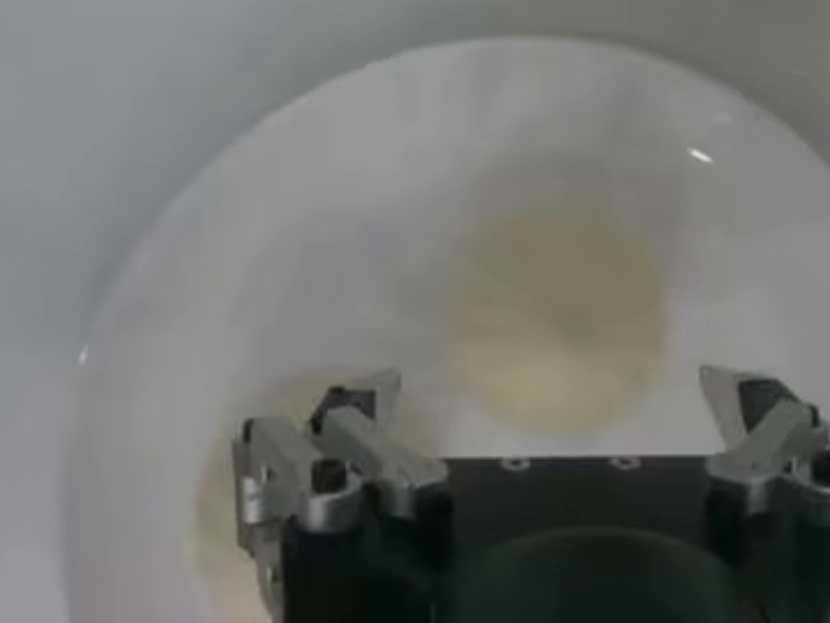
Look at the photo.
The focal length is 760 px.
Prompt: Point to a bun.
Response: (554, 314)

